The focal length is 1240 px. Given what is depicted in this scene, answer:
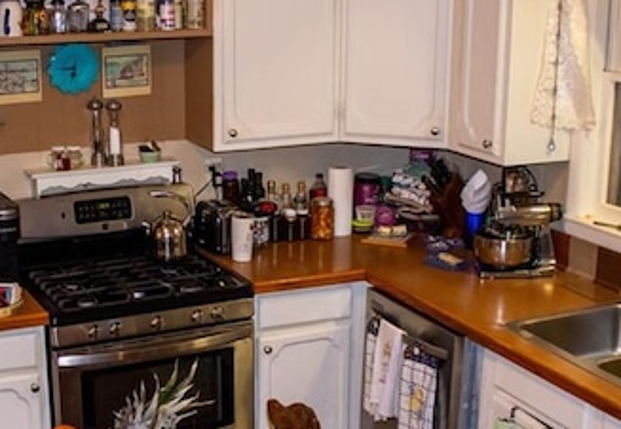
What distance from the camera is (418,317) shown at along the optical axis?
4295 millimetres

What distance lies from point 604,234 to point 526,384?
0.81 meters

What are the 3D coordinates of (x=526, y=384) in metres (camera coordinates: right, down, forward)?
(0.68, 0.53, 3.87)

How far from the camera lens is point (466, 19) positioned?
4.60 metres

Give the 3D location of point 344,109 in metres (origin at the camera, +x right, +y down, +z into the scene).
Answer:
(0.13, -0.41, 4.85)

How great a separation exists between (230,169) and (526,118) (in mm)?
1281

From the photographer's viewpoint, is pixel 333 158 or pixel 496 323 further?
pixel 333 158

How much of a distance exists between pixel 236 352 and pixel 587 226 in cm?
136

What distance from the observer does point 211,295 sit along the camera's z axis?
172 inches

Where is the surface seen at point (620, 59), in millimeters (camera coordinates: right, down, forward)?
(1117, -557, 4522)

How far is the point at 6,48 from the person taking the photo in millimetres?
4588

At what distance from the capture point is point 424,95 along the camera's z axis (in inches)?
187

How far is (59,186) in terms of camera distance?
4.68 m

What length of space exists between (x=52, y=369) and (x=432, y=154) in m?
1.87

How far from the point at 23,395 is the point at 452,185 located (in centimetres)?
190

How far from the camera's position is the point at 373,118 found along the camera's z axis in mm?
4843

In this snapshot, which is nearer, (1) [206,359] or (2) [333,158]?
(1) [206,359]

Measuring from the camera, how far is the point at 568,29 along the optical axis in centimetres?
445

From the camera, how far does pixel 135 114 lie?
490 centimetres

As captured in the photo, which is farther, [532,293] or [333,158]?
[333,158]

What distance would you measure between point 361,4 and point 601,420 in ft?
6.34
